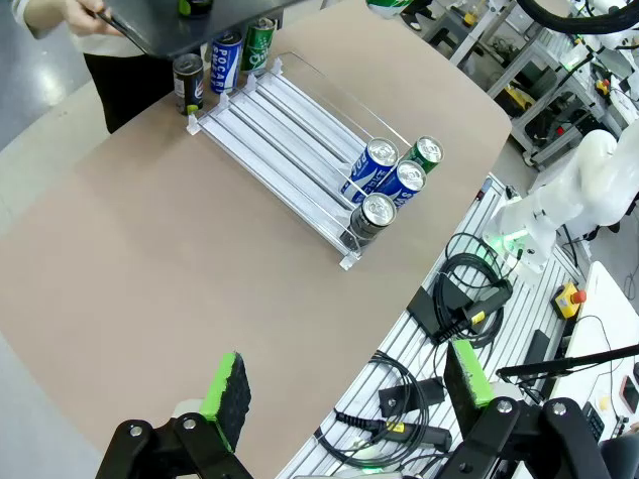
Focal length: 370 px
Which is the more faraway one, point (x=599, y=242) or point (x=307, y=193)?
point (x=599, y=242)
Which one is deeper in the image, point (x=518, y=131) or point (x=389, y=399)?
point (x=518, y=131)
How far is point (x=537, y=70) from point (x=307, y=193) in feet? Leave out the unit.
8.8
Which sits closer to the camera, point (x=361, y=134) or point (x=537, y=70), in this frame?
point (x=361, y=134)
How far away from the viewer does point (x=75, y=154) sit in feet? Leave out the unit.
4.6
